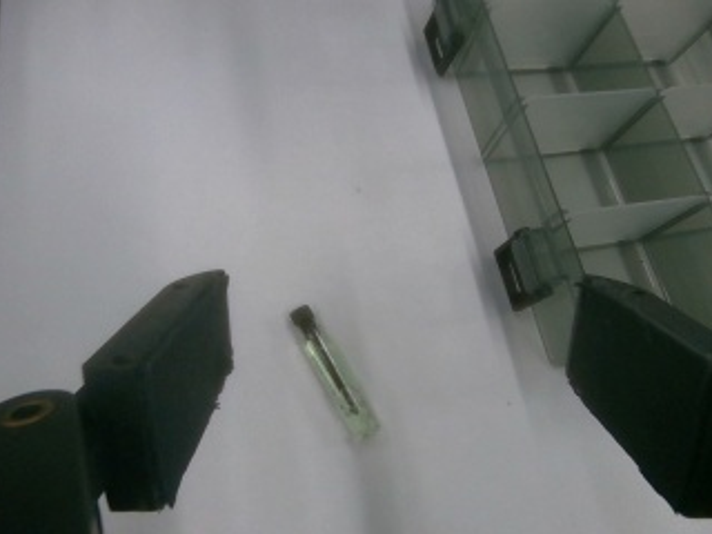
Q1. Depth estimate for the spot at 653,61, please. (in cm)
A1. 25.8

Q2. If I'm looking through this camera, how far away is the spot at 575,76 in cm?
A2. 24.3

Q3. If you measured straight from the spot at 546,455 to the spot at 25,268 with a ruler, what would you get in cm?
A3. 20.5

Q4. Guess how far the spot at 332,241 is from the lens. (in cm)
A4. 19.7

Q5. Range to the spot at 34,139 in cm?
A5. 19.3

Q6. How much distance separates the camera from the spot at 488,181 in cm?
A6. 21.9

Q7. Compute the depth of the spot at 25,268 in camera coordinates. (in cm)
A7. 17.6

